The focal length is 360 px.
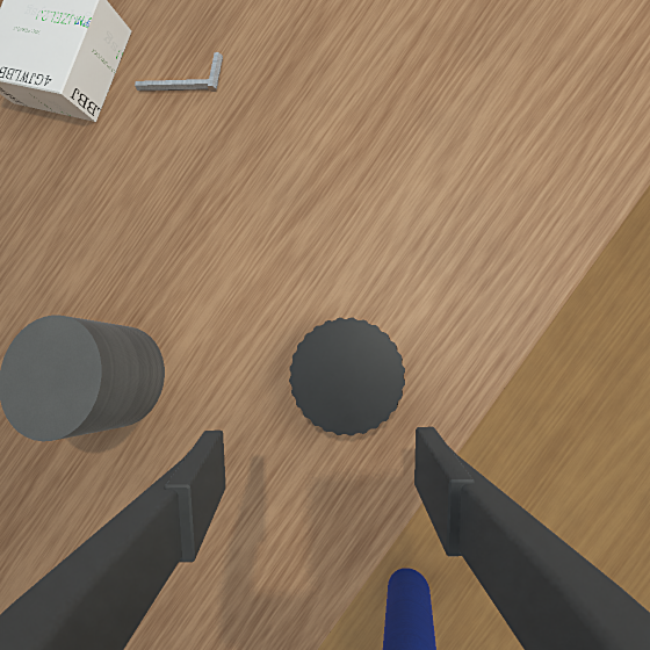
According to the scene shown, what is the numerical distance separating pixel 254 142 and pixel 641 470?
0.94 m

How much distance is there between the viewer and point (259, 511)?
0.19 m

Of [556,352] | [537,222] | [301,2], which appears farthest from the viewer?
[556,352]

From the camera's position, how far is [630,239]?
2.591 ft

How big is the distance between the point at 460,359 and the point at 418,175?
0.324 ft

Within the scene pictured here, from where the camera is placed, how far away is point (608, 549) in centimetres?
72.9

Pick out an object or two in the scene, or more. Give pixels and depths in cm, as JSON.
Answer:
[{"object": "hex key", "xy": [186, 84], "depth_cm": 22.8}, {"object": "cylinder", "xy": [79, 377], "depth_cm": 17.0}, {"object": "cap", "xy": [347, 376], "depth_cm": 17.0}, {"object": "box", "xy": [60, 53], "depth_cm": 22.5}]

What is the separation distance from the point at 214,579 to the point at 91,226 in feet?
0.73

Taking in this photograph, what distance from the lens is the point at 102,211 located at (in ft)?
0.78

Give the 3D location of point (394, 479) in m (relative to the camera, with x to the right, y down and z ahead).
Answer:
(0.034, 0.075, 0.178)

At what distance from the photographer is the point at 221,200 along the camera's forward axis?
21.8 centimetres

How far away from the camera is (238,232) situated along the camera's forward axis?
21.3cm

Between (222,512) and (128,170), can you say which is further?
(128,170)

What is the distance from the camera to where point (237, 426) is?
0.20m

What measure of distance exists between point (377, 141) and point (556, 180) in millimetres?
93

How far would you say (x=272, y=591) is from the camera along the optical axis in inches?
7.22

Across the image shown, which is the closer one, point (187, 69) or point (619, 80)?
point (619, 80)

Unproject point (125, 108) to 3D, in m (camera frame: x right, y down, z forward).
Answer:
(-0.133, -0.144, 0.243)
